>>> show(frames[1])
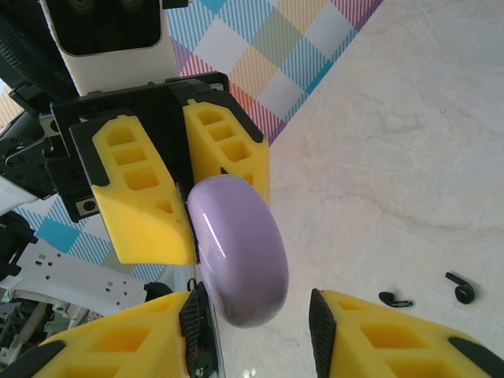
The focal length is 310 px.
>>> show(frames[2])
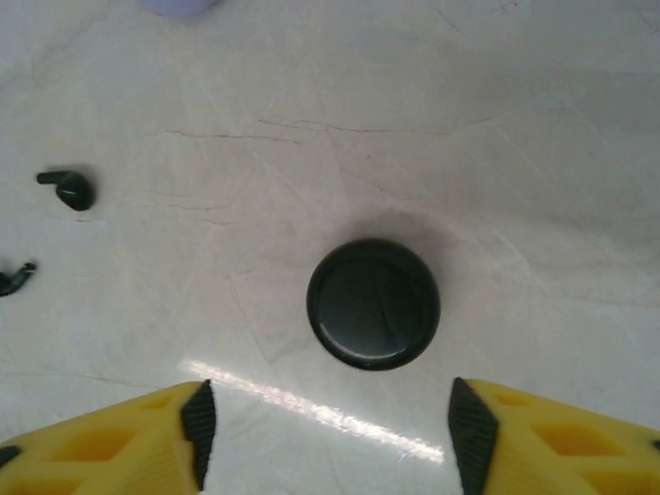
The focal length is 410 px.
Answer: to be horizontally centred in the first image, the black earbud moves left.
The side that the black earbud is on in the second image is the left.
